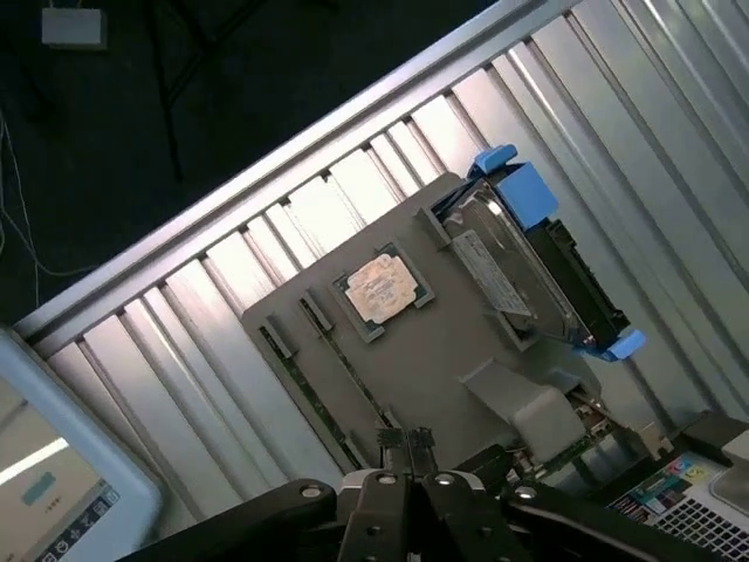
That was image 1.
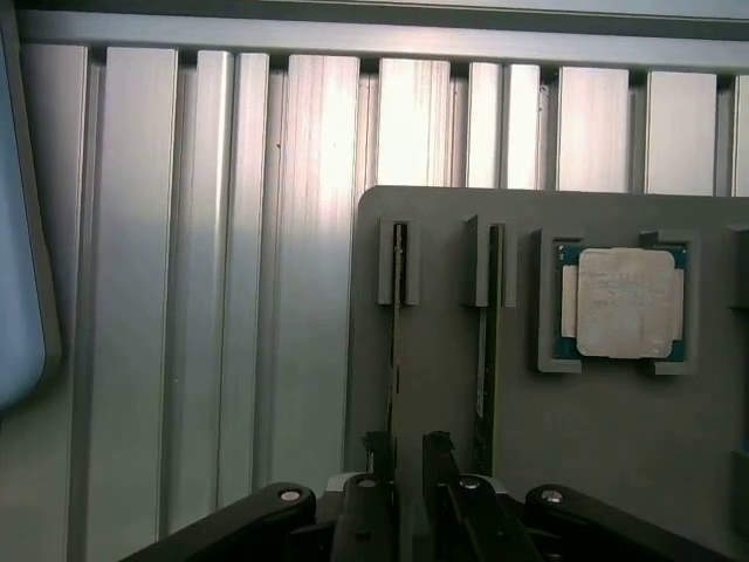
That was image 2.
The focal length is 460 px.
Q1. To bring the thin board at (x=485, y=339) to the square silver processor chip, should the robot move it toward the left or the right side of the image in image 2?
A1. right

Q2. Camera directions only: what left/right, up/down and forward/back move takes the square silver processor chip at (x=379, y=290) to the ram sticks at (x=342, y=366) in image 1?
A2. 2.9 centimeters to the left / 6.0 centimeters down / 1.1 centimeters forward

